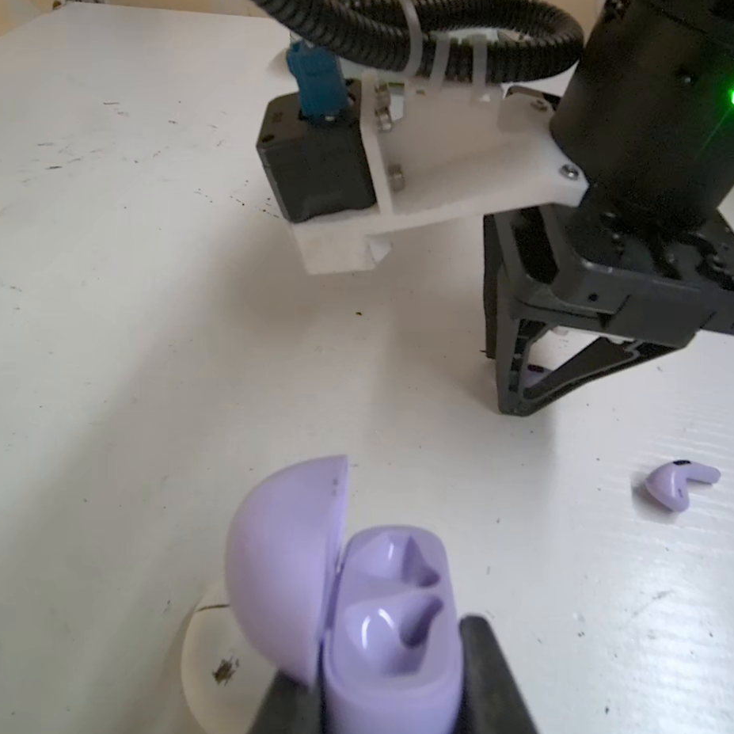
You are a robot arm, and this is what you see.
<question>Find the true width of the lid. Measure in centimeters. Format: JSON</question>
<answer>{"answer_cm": 2}</answer>
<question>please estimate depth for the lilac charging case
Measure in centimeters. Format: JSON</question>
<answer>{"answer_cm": 8}</answer>
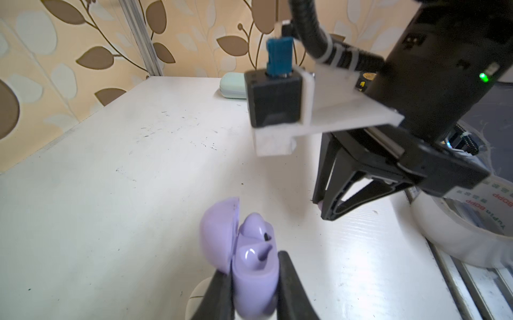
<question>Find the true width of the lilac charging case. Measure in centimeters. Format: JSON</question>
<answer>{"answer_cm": 3}</answer>
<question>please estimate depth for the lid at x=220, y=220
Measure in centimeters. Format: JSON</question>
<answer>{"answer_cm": 9}</answer>
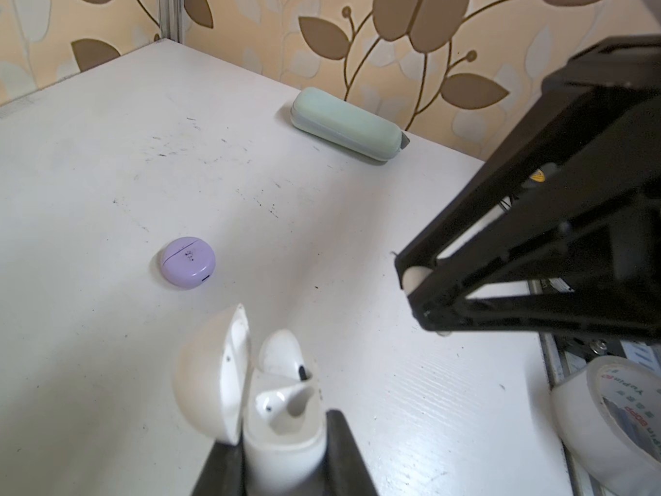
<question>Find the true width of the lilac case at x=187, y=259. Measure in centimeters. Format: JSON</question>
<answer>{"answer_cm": 5}</answer>
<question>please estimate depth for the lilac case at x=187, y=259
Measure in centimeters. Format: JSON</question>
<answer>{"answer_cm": 30}</answer>
